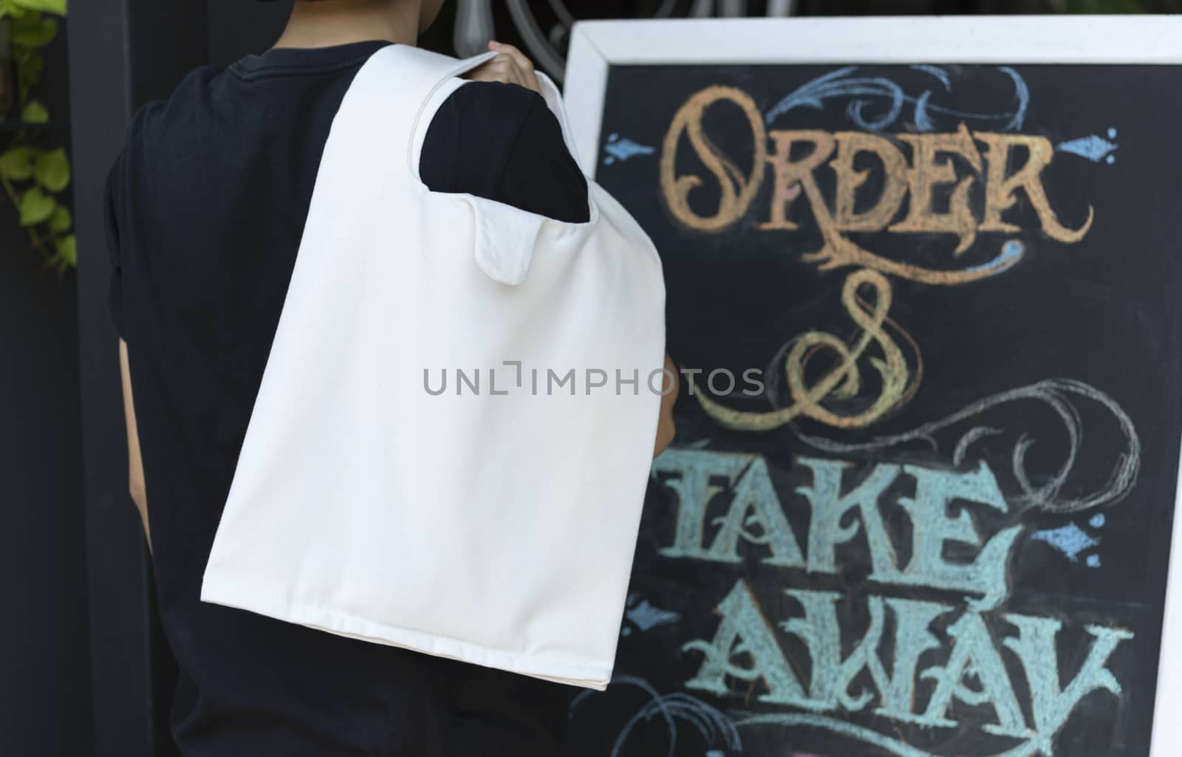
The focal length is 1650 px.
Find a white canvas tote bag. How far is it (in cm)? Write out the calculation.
Location: (466, 456)
Endpoints: (437, 55), (452, 654)
Apparent span = √((452 - 437)² + (654 - 55)²) = 599 px
Physical span ≈ 50.0 cm
Distance = focal length · physical span / apparent span = 1650 · 50.0 / 599 = 137.7 cm
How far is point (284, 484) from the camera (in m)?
1.377
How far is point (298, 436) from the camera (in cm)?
137.5
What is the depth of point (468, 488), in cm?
137.5
